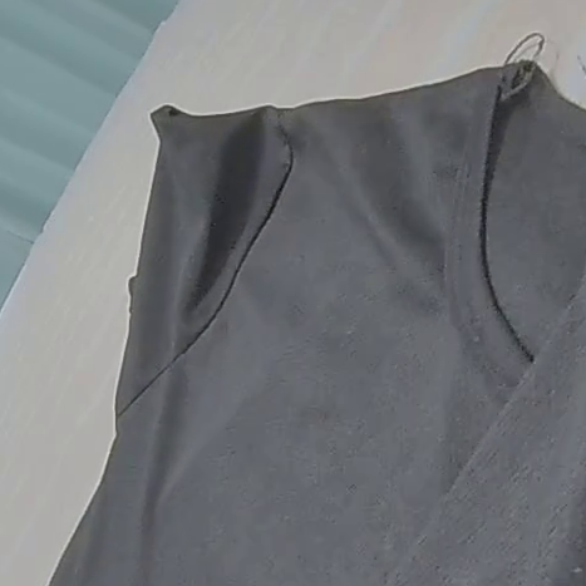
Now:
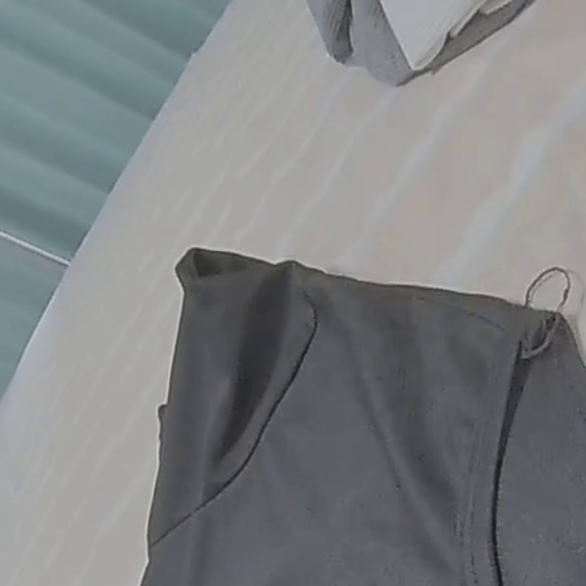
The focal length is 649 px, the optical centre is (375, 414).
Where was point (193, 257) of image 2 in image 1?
[169, 112]
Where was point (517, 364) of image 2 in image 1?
[497, 108]
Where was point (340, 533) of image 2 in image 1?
[319, 323]
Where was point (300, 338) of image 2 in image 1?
[276, 175]
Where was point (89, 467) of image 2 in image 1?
[58, 391]
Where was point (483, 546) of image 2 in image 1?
[472, 267]
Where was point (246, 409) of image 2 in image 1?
[220, 251]
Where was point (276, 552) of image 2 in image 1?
[250, 371]
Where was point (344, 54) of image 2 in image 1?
out of view
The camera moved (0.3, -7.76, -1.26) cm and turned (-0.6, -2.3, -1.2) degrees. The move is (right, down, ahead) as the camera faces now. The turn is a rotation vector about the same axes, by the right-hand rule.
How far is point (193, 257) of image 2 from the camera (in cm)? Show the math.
In image 1: (169, 112)
Lens distortion: too large to triangulate
Depth ≈ 31.5 cm
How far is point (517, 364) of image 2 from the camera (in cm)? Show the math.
In image 1: (497, 108)
Lens distortion: too large to triangulate
Depth ≈ 19.2 cm
